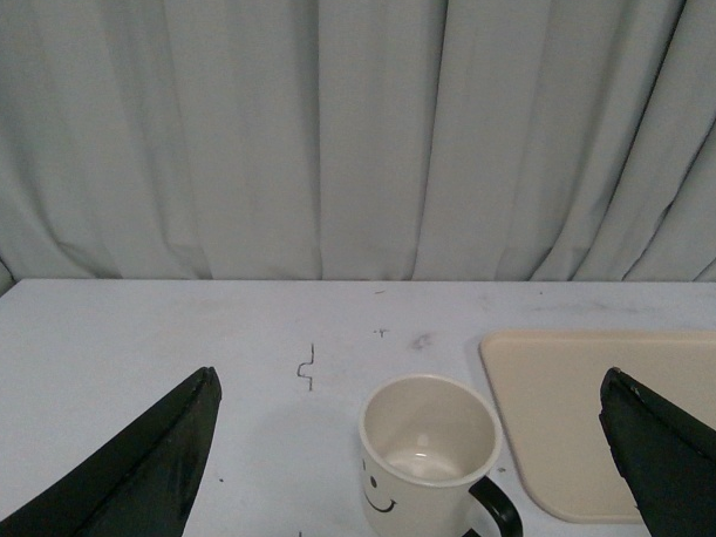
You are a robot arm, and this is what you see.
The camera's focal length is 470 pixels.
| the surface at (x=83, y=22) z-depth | 41.8 cm. |
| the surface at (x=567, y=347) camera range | 50.3 cm. |
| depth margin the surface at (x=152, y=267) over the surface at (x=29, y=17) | 17.1 cm. |
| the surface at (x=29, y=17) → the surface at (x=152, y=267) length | 28.8 cm. |
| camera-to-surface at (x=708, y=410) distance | 42.9 cm. |
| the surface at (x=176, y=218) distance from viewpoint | 55.1 cm. |
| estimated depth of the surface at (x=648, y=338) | 51.4 cm. |
